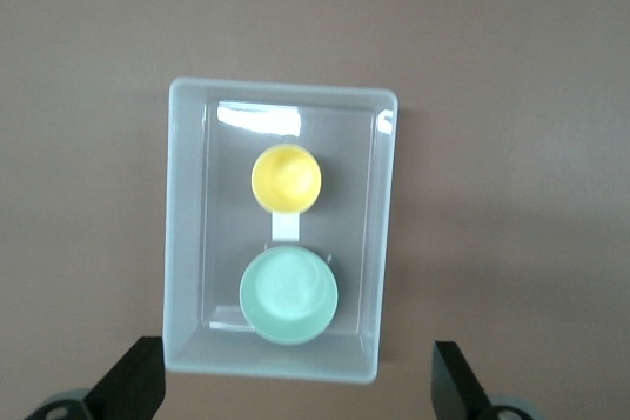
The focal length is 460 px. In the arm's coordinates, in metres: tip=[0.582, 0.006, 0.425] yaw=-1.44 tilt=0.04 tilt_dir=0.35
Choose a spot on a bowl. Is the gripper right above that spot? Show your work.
Bowl: pixel (288, 294)
Where the gripper would land: (323, 224)
Offset right in the picture: about -0.048 m
Offset up in the picture: about -0.091 m
Picture right, in the arm's axes = (cos(yaw), sin(yaw)) = (cos(-1.44), sin(-1.44)) = (0.130, -0.991)
Picture up, in the arm's axes = (-sin(yaw), cos(yaw)) = (0.991, 0.130)
Move = offset right * picture right + offset up * picture up = -0.048 * (0.130, -0.991) + (-0.091) * (0.991, 0.130) = (-0.096, 0.036) m
Target = tip + move = (0.582, 0.006) + (-0.096, 0.036) = (0.486, 0.042) m
Length of the move = sqrt((-0.096)^2 + 0.036^2) = 0.103 m
Lined up (within 0.02 m)? 0.103 >= 0.02, so no
